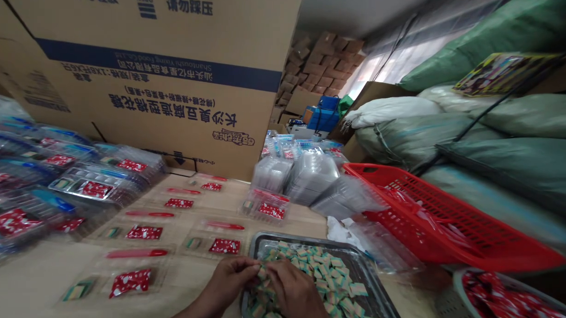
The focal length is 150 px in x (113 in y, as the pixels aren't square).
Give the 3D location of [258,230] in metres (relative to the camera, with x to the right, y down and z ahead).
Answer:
(-0.073, 0.276, 0.413)

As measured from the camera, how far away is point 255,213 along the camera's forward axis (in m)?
0.436

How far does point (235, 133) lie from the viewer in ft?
1.459

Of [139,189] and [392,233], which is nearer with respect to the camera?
[139,189]

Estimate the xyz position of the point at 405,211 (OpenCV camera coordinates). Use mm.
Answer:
(333, 194, 473)

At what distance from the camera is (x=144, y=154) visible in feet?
1.406

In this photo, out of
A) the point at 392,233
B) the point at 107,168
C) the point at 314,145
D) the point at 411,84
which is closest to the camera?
the point at 107,168

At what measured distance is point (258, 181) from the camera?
0.495 metres

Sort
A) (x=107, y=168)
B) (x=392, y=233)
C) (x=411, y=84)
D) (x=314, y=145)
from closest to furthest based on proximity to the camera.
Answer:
1. (x=107, y=168)
2. (x=392, y=233)
3. (x=314, y=145)
4. (x=411, y=84)

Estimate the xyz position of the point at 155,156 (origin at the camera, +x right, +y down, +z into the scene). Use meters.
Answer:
(-0.441, -0.011, 0.436)

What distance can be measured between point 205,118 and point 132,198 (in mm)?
396

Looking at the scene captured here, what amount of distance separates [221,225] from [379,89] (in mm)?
1463

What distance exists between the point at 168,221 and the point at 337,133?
1.614 metres

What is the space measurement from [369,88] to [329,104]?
0.486 metres

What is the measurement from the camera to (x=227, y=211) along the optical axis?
1.442 ft

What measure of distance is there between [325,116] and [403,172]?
1.050 metres

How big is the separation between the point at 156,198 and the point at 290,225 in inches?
17.33

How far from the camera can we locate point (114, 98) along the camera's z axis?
0.359 meters

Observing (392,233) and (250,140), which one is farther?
(392,233)

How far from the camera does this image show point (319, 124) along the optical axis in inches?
65.56

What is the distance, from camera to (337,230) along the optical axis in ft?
1.565

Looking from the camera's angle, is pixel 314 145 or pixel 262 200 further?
pixel 314 145

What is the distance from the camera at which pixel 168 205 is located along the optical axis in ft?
1.307
